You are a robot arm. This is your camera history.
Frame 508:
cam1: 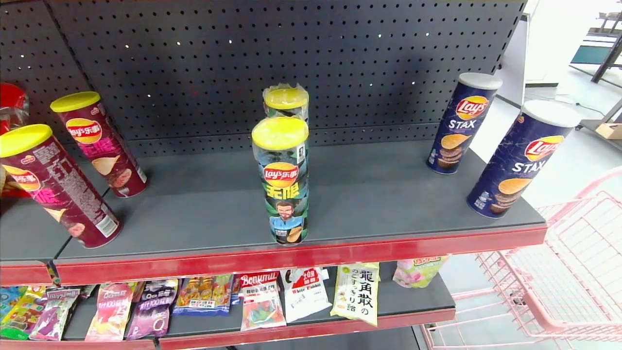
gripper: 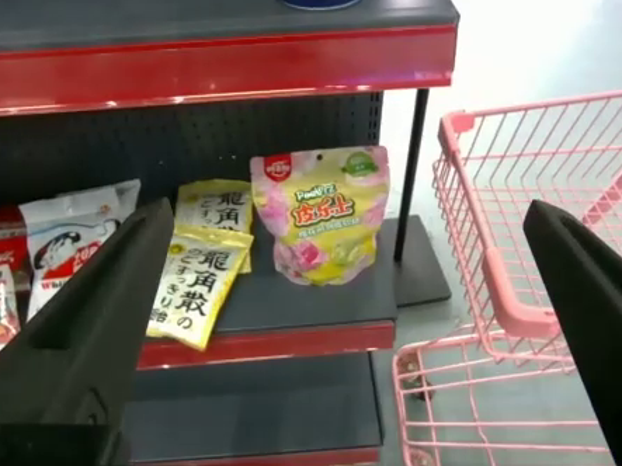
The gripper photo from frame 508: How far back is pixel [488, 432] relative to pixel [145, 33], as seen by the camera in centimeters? By about 70.6 cm.
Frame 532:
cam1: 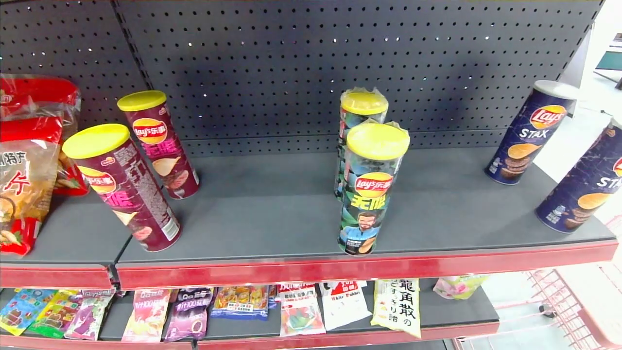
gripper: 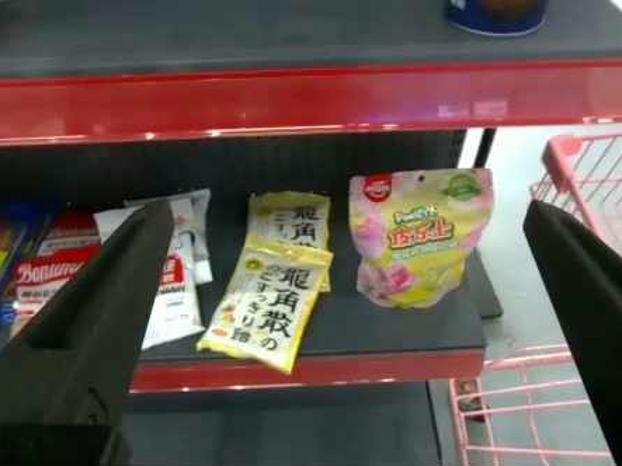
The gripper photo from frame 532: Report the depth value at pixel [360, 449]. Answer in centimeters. It's roughly 91.2 cm from the lens.
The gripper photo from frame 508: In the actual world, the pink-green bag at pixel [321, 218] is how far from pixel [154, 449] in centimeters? Around 64.2 cm, point to point.
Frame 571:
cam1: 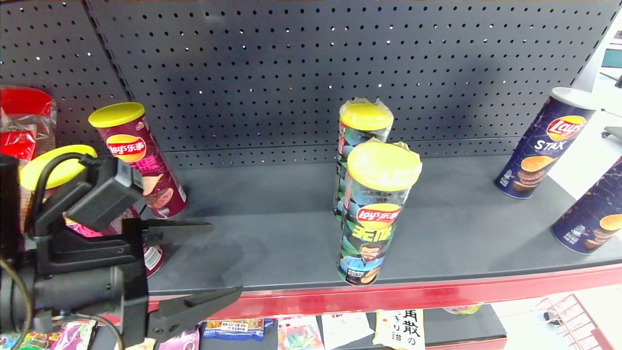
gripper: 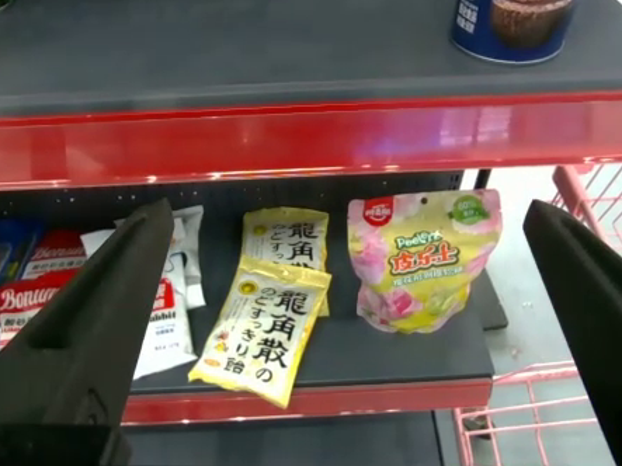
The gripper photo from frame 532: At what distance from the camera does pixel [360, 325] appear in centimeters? The camera is 62.7 cm from pixel [360, 325].
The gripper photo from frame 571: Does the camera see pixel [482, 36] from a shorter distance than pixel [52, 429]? no
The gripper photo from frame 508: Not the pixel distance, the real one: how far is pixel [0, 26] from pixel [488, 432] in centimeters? They're about 108.5 cm apart.
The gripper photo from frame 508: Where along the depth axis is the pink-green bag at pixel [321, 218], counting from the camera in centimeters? 59.3 cm or so.
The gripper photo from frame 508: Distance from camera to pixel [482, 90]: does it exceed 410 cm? no
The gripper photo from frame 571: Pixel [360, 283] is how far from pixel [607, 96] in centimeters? Looks like 45.6 cm.
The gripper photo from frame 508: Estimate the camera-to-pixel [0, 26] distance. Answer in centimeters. Somewhere near 30.6 cm.
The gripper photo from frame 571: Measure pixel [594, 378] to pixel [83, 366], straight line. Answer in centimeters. Somewhere around 10.0 cm.
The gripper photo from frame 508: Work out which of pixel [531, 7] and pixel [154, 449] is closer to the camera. Looks like pixel [154, 449].
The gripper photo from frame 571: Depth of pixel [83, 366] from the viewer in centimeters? That's 7.7 cm.
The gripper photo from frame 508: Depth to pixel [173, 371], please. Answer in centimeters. Somewhere near 100.8 cm.
